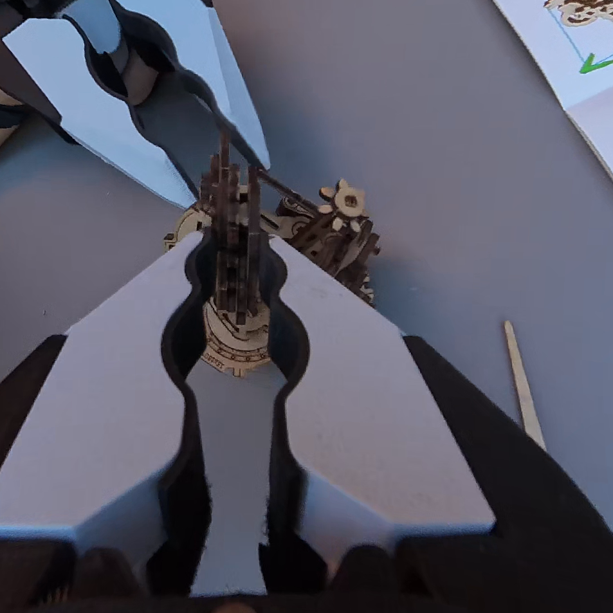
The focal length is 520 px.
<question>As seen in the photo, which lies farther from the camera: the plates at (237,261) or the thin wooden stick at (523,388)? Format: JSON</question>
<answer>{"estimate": "thin wooden stick"}</answer>
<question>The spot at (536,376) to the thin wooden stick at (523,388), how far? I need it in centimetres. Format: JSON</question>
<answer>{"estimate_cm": 0.7}</answer>
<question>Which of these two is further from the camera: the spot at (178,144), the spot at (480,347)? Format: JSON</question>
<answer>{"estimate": "spot at (178,144)"}</answer>
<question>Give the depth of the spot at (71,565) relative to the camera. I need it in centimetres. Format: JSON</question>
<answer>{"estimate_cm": 6.1}</answer>
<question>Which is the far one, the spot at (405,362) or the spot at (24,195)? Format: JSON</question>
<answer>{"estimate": "spot at (24,195)"}</answer>
